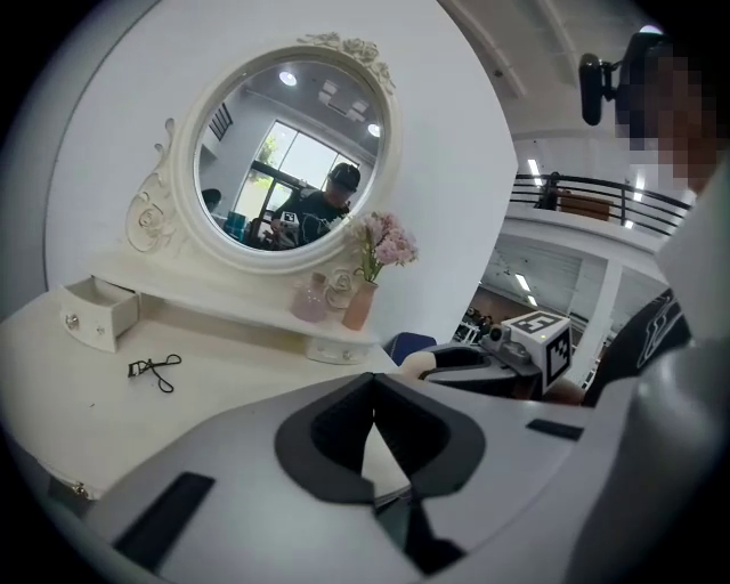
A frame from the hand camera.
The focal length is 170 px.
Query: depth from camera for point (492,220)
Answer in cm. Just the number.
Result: 75.9
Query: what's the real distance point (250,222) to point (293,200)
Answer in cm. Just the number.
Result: 12.2
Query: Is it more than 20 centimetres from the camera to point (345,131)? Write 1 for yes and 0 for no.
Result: 1
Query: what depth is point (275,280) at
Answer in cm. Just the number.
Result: 39.6
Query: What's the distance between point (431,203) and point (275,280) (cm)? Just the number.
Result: 54.9
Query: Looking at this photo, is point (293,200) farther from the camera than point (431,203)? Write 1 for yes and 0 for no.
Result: 0
